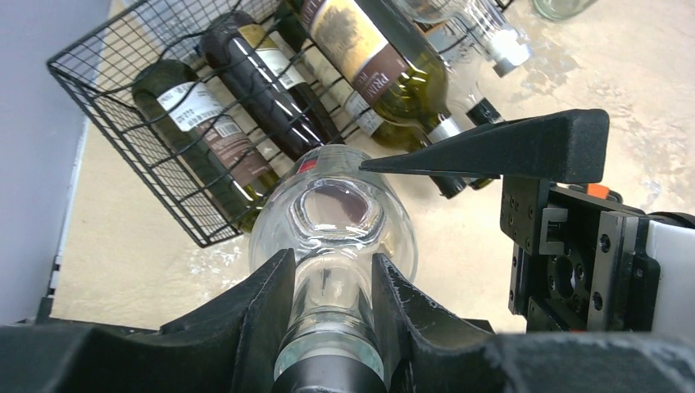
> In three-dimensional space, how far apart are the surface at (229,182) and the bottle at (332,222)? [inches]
Approx. 9.3 inches
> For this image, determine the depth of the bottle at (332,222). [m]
Approx. 0.163 metres
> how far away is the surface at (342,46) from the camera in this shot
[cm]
Approx. 29.5 centimetres
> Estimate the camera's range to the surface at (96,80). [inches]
Approx. 17.0 inches
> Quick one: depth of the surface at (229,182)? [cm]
Approx. 36.6 centimetres
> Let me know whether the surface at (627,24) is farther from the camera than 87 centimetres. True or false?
False
